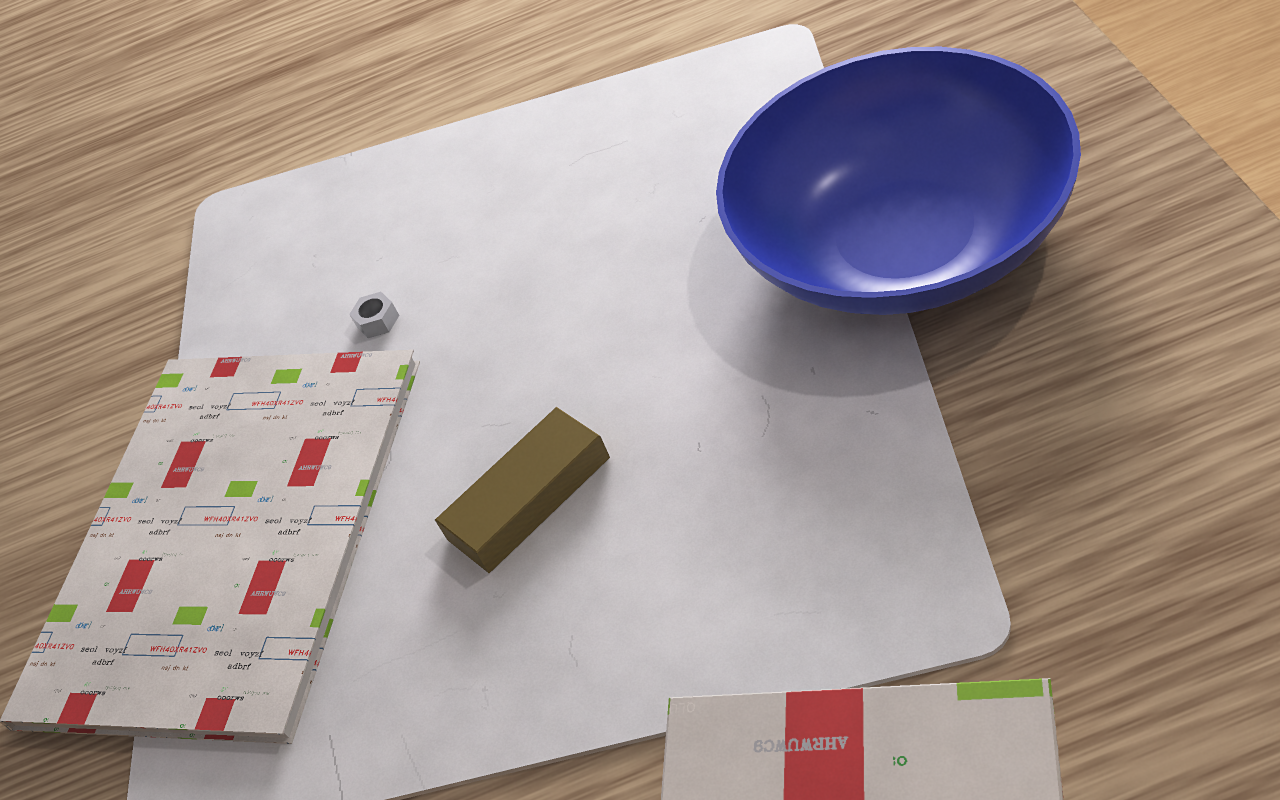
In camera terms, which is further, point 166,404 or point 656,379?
point 166,404

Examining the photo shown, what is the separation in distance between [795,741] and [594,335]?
0.937 feet

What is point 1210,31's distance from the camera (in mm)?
1933

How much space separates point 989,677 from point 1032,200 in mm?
227

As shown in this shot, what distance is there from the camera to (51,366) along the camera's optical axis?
79.1cm

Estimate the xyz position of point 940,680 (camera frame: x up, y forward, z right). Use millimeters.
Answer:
(-102, 547, 109)

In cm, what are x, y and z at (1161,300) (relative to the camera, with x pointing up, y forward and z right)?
(4.2, 63.0, 21.8)

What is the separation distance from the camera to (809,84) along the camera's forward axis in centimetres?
70.8

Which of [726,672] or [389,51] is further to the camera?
[389,51]

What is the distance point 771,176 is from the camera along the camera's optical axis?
70.5 centimetres

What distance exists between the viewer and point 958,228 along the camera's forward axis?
2.219 ft

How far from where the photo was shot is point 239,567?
65.2cm

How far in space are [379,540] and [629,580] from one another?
0.119 metres

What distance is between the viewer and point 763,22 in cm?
82.0

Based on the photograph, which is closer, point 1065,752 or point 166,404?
point 1065,752

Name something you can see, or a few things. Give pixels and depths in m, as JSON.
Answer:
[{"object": "nut", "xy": [372, 308], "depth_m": 0.744}, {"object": "book", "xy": [219, 551], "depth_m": 0.661}]

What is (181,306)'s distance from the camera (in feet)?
2.607

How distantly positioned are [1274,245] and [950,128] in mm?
154
